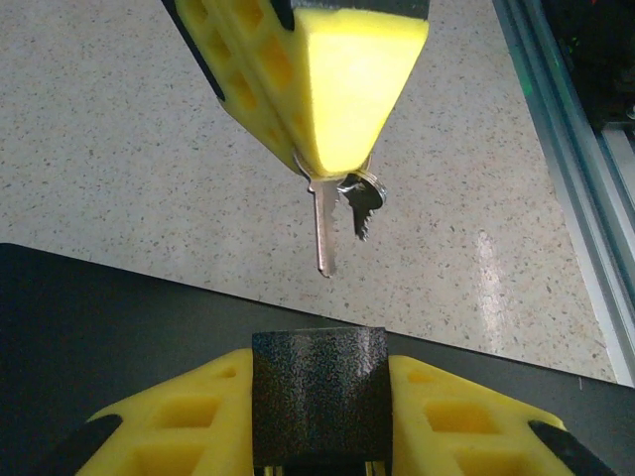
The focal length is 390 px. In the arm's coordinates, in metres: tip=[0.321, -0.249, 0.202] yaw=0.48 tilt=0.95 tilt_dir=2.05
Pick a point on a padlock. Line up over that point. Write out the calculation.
Padlock: pixel (317, 392)
Going straight down, the gripper lands at: (322, 379)
Gap right in the picture ≈ -0.001 m
Gap up in the picture ≈ -0.004 m
Picture right, in the arm's axes = (cos(yaw), sin(yaw)) = (cos(0.48), sin(0.48)) = (0.887, 0.462)
Picture up, in the arm's axes = (-sin(yaw), cos(yaw)) = (-0.462, 0.887)
Move = gap right · picture right + gap up · picture up = -0.001 · (0.887, 0.462) + (-0.004) · (-0.462, 0.887) = (0.001, -0.004) m
New position = tip + move = (0.321, -0.249) + (0.001, -0.004) = (0.322, -0.253) m
Distance to move = √(0.001² + (-0.004)²) = 0.004 m
Lined up before the move (within 0.02 m)? 0.004 < 0.02, so yes
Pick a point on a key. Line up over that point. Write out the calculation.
Key: pixel (322, 233)
Going straight down, the gripper lands at: (322, 379)
Gap right in the picture ≈ 0.000 m
Gap up in the picture ≈ 0.029 m
Picture right, in the arm's axes = (cos(yaw), sin(yaw)) = (cos(0.48), sin(0.48)) = (0.887, 0.462)
Picture up, in the arm's axes = (-sin(yaw), cos(yaw)) = (-0.462, 0.887)
Move = gap right · picture right + gap up · picture up = 0.000 · (0.887, 0.462) + 0.029 · (-0.462, 0.887) = (-0.013, 0.026) m
New position = tip + move = (0.321, -0.249) + (-0.013, 0.026) = (0.308, -0.223) m
Distance to move = √((-0.013)² + 0.026²) = 0.029 m
Lined up before the move (within 0.02 m)? 0.029 ≥ 0.02, so no
